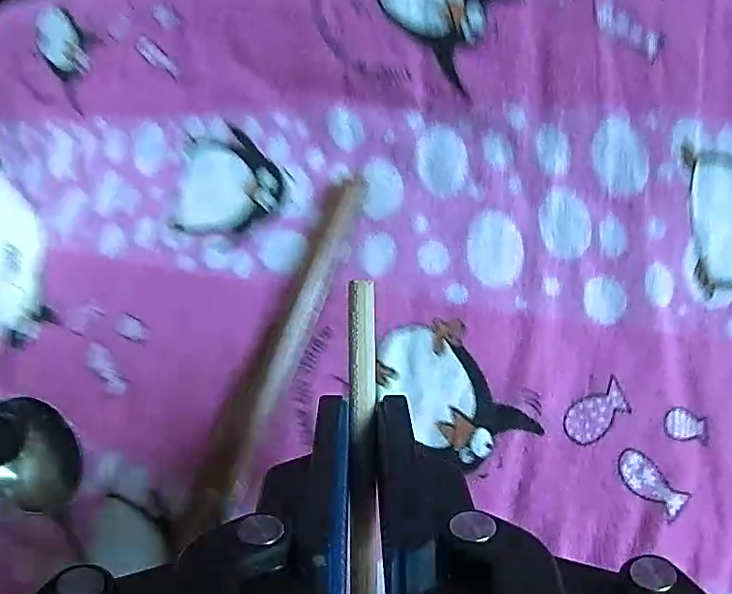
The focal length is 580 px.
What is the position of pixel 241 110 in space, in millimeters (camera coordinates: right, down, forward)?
(-51, -76, 224)

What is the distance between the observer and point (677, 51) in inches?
6.14

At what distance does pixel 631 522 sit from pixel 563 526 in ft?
0.063

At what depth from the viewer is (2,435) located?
15.6 cm

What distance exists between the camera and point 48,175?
10.29 inches

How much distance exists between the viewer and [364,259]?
7.58 inches

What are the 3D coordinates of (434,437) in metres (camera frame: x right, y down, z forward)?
(0.020, 0.041, 0.164)

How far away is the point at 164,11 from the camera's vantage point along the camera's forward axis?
0.735 feet

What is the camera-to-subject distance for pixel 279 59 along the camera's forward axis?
21.1 centimetres

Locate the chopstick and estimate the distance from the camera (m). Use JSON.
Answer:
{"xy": [362, 342], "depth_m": 0.122}

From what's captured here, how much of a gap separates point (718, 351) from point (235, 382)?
15.3 centimetres

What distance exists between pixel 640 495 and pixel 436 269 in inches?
3.69

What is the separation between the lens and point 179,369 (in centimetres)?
19.7

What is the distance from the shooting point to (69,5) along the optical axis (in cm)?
24.4

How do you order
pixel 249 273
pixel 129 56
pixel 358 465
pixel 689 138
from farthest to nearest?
pixel 129 56 > pixel 249 273 > pixel 689 138 > pixel 358 465

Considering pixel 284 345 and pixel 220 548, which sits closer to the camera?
pixel 220 548

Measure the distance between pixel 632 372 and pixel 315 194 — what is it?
12.4 centimetres

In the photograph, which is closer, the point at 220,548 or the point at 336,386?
the point at 220,548
